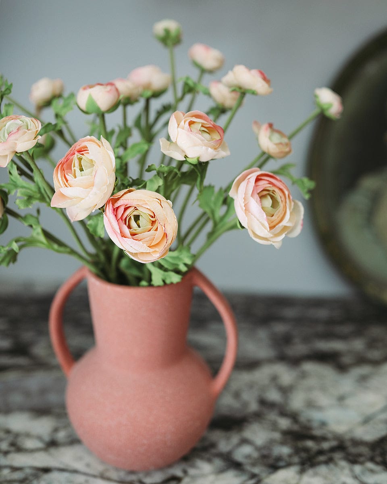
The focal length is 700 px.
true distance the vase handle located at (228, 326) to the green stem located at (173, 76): 25.2 centimeters.
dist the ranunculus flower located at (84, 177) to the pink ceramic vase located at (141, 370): 21.6 centimeters.
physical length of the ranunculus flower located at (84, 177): 6.5 centimeters.
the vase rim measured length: 9.3 centimeters.
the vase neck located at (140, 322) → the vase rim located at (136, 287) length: 3.4 centimeters.
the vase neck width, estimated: 8.7 centimeters.
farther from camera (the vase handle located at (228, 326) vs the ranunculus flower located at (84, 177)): The vase handle.
